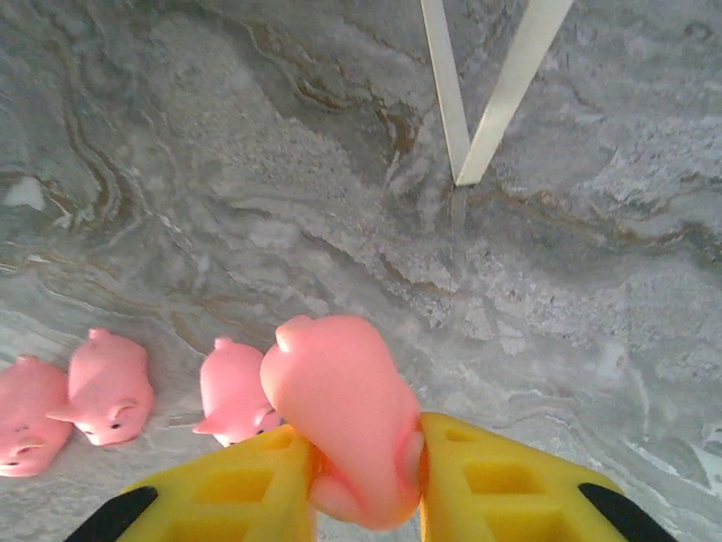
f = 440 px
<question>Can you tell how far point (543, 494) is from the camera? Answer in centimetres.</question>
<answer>About 6cm</answer>
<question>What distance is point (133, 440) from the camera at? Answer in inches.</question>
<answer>About 8in</answer>
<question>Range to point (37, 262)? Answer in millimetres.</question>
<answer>About 219mm</answer>
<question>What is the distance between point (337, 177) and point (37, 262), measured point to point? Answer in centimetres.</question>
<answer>About 16cm</answer>
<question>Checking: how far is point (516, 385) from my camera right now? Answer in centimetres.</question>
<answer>About 20cm</answer>
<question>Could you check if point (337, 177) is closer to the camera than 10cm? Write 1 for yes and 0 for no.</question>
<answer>0</answer>
